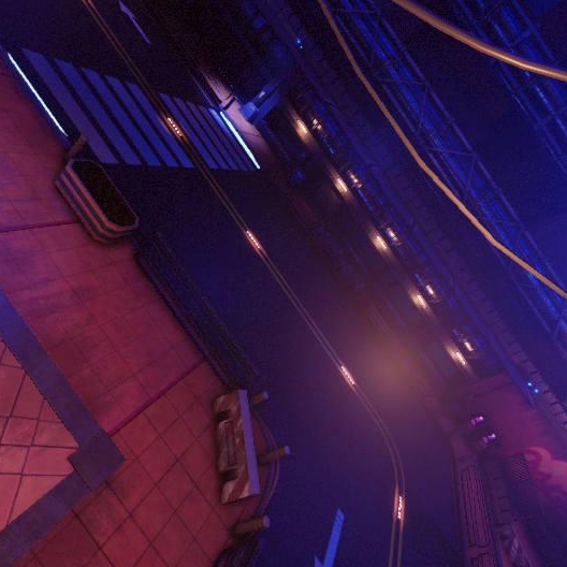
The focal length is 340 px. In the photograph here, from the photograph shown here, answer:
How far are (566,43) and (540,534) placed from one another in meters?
37.5

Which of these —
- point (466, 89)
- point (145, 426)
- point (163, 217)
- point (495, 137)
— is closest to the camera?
point (145, 426)

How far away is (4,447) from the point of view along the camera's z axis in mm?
6150

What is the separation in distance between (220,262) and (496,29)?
75.0 feet

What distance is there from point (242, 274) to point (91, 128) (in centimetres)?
734

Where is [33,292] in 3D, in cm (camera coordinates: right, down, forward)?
(-534, 18, 777)

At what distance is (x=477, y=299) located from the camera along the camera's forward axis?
22.9 m

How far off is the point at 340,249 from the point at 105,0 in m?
18.5

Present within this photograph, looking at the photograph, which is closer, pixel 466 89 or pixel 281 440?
pixel 281 440

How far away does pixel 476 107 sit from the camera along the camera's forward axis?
2930 centimetres

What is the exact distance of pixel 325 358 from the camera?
16.1 meters

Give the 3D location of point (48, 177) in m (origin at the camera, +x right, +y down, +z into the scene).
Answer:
(-6.25, -2.86, 9.57)

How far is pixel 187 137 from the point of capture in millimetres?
16997

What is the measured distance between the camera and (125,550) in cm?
663

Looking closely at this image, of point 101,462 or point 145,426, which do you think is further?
point 145,426

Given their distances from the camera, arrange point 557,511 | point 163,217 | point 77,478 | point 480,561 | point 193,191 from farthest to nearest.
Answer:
point 557,511, point 480,561, point 193,191, point 163,217, point 77,478

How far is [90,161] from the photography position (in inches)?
386

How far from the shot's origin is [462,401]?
24.7 meters

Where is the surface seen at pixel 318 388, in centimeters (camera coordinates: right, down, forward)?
(150, 432, 1433)

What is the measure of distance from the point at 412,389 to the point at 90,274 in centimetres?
2033

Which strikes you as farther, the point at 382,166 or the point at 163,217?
the point at 382,166

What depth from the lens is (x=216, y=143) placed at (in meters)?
19.2

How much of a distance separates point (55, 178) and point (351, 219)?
19197 mm
